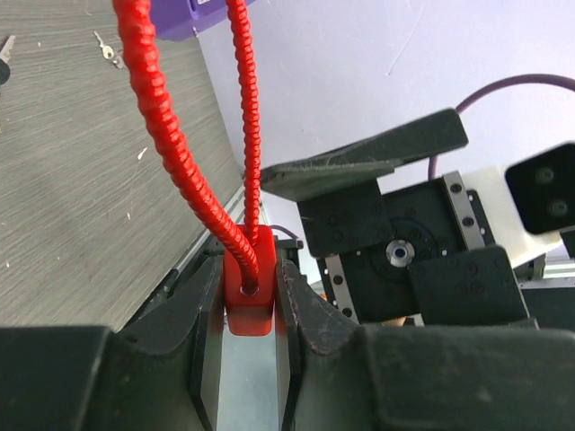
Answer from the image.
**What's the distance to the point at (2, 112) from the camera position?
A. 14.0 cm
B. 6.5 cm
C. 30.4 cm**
C

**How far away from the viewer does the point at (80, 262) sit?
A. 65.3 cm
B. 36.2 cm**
B

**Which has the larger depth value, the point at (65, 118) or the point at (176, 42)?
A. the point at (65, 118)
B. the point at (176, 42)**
B

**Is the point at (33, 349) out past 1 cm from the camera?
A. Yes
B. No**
A

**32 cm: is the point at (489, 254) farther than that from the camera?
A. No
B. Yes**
A

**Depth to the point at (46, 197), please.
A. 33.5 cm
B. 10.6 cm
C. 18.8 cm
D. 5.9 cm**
A

